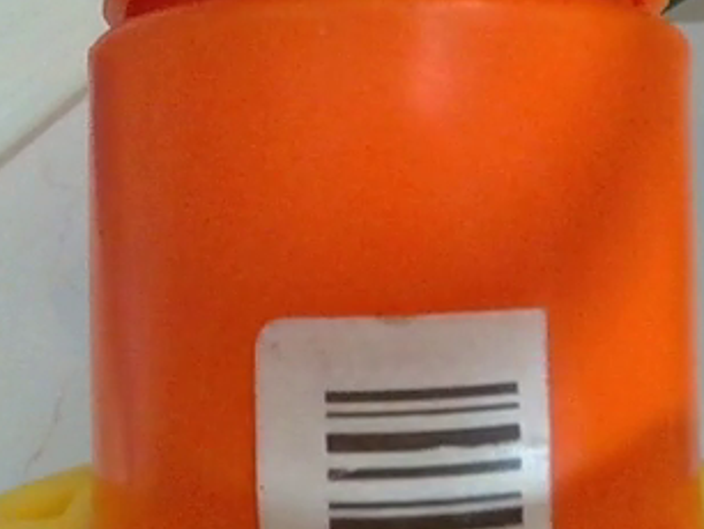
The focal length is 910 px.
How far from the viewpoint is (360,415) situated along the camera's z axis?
59 millimetres

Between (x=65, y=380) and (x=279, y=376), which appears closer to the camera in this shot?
(x=279, y=376)

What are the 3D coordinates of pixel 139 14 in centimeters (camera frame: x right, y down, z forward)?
(-1.6, -1.9, 6.6)

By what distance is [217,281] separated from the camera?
0.199 feet

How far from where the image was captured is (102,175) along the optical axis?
67 millimetres

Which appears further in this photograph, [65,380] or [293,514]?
[65,380]

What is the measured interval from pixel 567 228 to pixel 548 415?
12 mm

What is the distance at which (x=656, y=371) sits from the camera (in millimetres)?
65

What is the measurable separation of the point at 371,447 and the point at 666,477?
23mm

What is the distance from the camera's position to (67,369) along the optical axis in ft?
1.577

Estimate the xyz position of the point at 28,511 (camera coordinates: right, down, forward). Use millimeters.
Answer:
(-27, 21, 79)

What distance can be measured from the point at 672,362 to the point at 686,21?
0.671 m

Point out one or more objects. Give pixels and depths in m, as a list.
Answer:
- orange plastic pill bottle (396,219): 0.058 m

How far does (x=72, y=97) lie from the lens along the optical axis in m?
0.756

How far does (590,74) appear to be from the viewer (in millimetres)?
60

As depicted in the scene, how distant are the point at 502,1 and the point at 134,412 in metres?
0.038

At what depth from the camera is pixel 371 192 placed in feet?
0.191
